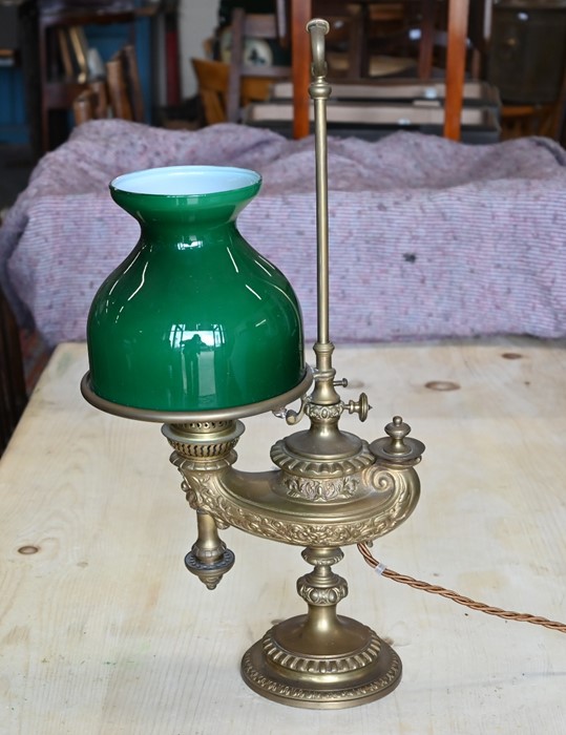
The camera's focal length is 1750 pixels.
Q: Judging by the image, how wide do you think the green glass lamp shade is? Reply in plain English.
A: The green glass lamp shade has a width of 0.6 feet.
Q: The round brass base: how long? Reply in plain English.
A: The overall length of the round brass base works out to 0.5 feet.
Q: Estimate the distance that separates the brass table lamp at <234, 382> and the round brass base at <321, 670>. Reply in plain English.
A: Taking depth into account, the brass table lamp at <234, 382> and the round brass base at <321, 670> are 1.0 feet apart.
Q: What is the maximum extent of the vertical brass rod? Reply in plain English.
A: The estimated length of the vertical brass rod is 0.8 feet.
Q: In the actual world, the green glass lamp shade at <192, 300> is how far from the vertical brass rod at <319, 119>? Reply in plain English.
A: Measured in 3D, the distance from the green glass lamp shade at <192, 300> to the vertical brass rod at <319, 119> is 0.6 feet.
